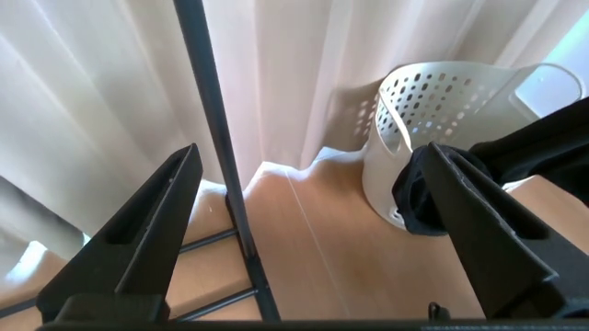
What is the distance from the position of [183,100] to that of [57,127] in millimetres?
225

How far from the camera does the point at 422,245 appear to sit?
0.84 metres

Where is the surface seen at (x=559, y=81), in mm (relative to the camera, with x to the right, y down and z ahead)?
(599, -186, 669)

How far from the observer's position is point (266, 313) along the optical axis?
70.5 cm

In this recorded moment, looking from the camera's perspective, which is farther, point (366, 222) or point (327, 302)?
point (366, 222)

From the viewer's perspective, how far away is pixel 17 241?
2.437ft

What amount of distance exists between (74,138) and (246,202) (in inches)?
18.19

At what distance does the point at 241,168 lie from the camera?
80.3cm

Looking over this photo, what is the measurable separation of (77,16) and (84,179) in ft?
1.21

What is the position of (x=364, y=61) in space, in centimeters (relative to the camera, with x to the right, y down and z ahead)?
(16.9, -23.7, 69.2)

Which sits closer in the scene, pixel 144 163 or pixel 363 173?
pixel 144 163

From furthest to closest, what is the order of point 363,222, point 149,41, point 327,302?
point 363,222 > point 327,302 > point 149,41

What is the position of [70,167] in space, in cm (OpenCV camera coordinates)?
(-44.4, 0.7, 60.4)

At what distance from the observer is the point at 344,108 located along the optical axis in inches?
32.39

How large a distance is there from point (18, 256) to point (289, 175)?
29.12 inches

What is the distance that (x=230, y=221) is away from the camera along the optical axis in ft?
2.83

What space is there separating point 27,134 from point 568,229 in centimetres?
134.7

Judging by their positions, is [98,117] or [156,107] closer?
[98,117]

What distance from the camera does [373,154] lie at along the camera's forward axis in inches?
29.18

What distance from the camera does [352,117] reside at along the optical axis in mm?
847

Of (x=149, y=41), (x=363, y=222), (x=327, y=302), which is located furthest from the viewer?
(x=363, y=222)

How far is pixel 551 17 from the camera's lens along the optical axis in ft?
2.58

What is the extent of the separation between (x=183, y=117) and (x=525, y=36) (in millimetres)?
904
